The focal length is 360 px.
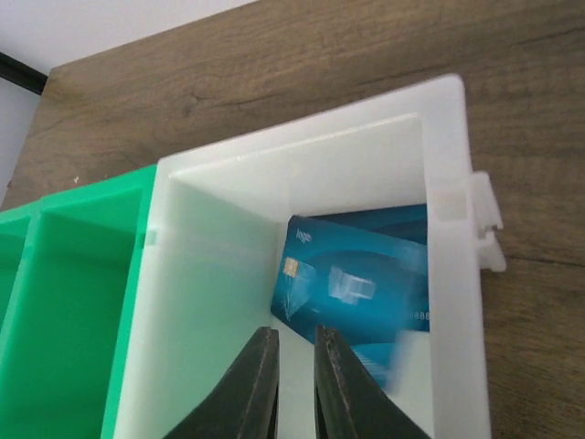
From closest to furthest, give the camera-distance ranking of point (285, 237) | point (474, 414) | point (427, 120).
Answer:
point (474, 414) < point (427, 120) < point (285, 237)

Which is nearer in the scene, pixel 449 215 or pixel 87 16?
pixel 449 215

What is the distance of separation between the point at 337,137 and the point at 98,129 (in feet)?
1.204

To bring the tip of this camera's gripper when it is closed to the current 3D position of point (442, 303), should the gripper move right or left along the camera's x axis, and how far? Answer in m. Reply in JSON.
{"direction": "right", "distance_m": 0.032}

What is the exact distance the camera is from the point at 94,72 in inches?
17.19

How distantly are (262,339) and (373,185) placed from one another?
0.079 metres

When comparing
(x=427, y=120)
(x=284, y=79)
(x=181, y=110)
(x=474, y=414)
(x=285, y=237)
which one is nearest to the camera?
(x=474, y=414)

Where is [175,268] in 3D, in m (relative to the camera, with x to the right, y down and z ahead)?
(-0.047, 0.020, 0.145)

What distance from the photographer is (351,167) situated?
12.7 cm

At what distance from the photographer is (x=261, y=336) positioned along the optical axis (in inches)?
3.32

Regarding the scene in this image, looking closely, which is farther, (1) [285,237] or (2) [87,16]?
(2) [87,16]

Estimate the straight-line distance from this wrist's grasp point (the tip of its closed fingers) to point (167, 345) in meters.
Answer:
0.068

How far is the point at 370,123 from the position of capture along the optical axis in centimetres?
10.1

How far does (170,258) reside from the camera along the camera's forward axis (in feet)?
0.472

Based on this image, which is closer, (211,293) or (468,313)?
(468,313)

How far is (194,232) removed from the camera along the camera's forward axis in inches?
6.07

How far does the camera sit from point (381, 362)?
0.483 ft

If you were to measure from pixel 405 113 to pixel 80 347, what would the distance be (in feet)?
0.771

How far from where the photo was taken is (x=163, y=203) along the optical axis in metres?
0.146

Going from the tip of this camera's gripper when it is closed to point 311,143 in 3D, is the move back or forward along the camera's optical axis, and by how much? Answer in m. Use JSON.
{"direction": "forward", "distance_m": 0.019}

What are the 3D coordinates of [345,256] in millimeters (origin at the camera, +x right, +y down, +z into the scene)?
(26, 17, 165)

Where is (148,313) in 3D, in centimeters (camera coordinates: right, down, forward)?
(-5.4, 3.6, 13.6)

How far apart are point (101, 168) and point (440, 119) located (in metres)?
0.357

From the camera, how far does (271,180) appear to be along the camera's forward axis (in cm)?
14.4

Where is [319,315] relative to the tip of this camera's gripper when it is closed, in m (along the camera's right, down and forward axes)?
(0.012, 0.010, 0.070)

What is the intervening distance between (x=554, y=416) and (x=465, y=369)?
82 millimetres

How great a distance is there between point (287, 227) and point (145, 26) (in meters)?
0.305
